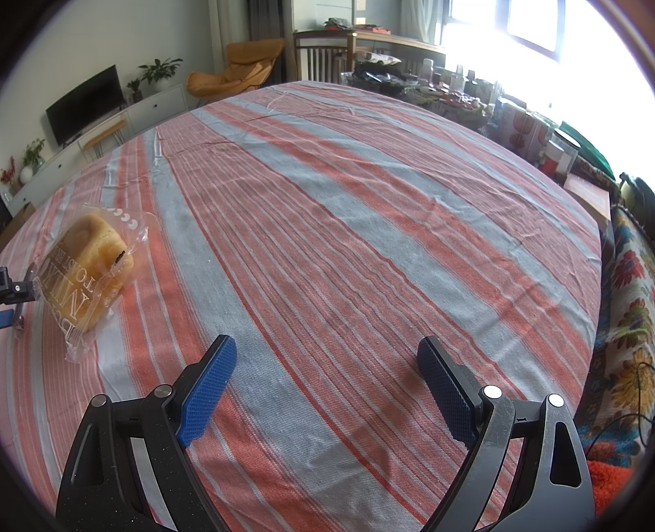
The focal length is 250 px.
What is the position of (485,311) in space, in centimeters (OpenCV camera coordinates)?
(9.5, 2.4, 12.5)

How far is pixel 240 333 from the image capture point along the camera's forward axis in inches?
4.80

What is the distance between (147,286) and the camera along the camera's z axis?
13.9cm

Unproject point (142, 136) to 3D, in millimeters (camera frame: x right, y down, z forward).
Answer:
(-360, -265, 352)

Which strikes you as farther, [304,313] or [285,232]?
[285,232]

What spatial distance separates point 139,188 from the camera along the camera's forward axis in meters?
0.219

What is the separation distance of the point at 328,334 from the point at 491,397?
8.1 centimetres

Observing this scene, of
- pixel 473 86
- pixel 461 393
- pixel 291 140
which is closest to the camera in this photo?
pixel 461 393

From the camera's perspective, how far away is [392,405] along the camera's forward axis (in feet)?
0.324

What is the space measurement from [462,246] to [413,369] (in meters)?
0.096

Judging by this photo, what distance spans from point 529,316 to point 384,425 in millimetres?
115

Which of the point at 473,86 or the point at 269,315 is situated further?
the point at 473,86

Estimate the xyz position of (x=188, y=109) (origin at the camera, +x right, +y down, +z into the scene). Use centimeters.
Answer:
(-139.9, -165.8, 193.9)

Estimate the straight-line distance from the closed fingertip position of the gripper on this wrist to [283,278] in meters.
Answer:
0.042

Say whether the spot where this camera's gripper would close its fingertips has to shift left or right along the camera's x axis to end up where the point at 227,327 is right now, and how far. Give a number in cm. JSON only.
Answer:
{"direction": "left", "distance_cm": 5.2}

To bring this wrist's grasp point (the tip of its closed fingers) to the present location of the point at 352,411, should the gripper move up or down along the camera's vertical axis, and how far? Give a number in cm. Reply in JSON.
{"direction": "down", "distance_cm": 2.6}

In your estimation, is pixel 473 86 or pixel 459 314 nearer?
pixel 459 314

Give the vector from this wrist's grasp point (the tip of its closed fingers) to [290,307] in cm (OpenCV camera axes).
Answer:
(-1.8, -1.7, 0.1)

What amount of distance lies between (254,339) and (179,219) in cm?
12.7

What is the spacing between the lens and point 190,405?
0.214ft

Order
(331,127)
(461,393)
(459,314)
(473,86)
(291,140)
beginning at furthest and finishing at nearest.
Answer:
(473,86), (331,127), (291,140), (459,314), (461,393)

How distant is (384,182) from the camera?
0.202 metres

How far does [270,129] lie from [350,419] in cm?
32.3

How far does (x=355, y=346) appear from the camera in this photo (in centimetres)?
11.8

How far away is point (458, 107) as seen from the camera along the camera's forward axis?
0.430m

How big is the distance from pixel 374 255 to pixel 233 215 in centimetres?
10.7

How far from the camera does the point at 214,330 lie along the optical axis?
0.402 ft
